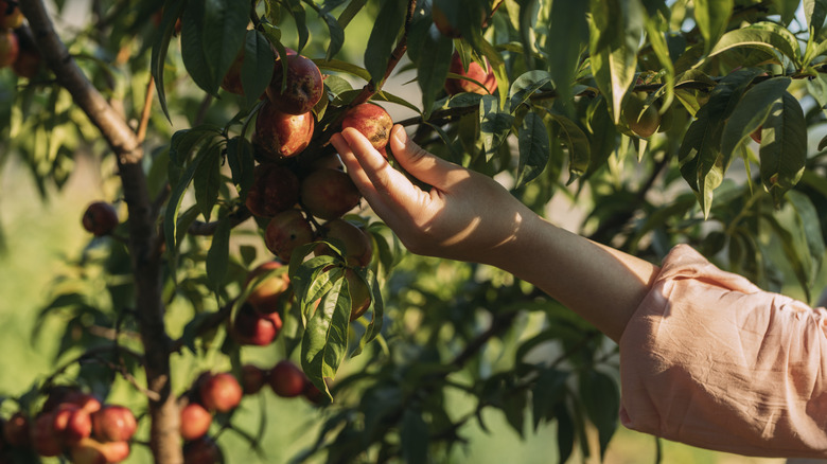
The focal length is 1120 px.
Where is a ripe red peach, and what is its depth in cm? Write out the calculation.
Location: (296, 85)
Edge pixels: (293, 113), (298, 55)
Size in the image = √((298 − 293)² + (113 − 55)²) = 58 px
Real size ≈ 5.2 cm
Depth = focal length × real size / size in the image = 1120 × 5.2 / 58 = 100.4 cm
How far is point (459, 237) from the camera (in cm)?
103.9
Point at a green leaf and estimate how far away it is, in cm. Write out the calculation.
Location: (328, 333)
Edge pixels: (316, 386), (341, 269)
Size in the image = √((341 − 316)² + (386 − 269)²) = 120 px
Real size ≈ 10.5 cm
Depth = focal length × real size / size in the image = 1120 × 10.5 / 120 = 98.0 cm
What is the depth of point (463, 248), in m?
1.05
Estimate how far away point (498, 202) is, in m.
1.05
